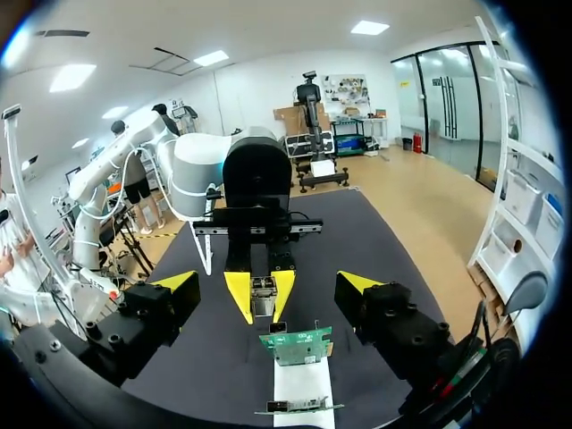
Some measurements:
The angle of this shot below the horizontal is 31 degrees.
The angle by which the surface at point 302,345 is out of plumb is 2 degrees.
